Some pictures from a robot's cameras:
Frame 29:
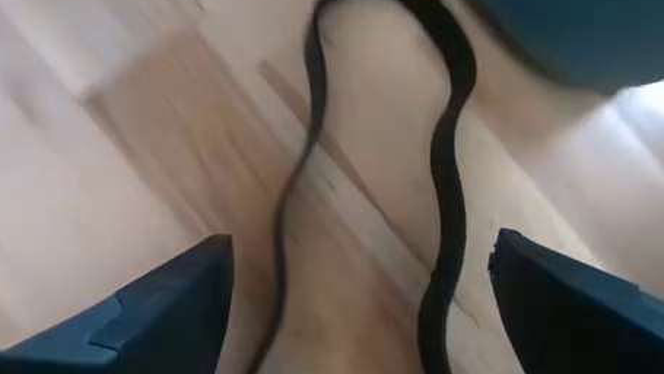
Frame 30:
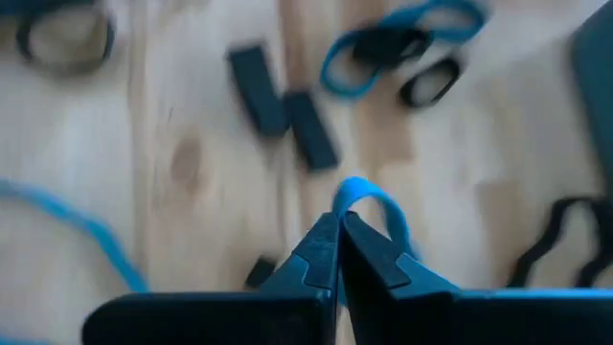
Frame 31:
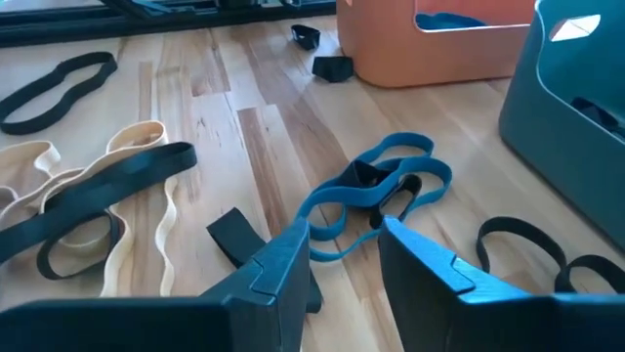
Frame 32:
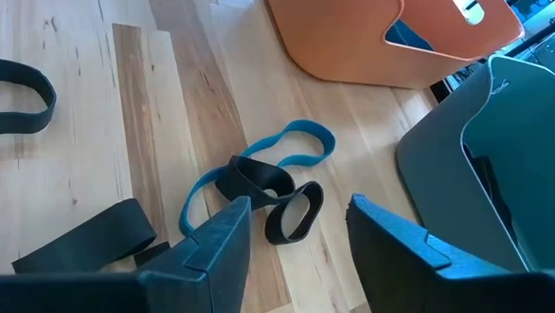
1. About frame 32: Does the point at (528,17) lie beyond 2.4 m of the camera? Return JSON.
{"estimate": true}
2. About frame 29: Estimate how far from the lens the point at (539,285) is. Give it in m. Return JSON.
{"estimate_m": 0.086}
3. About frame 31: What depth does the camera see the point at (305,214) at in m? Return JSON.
{"estimate_m": 0.242}
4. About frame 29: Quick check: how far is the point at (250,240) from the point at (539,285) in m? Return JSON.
{"estimate_m": 0.072}
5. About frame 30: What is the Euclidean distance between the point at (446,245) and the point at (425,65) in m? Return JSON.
{"estimate_m": 0.134}
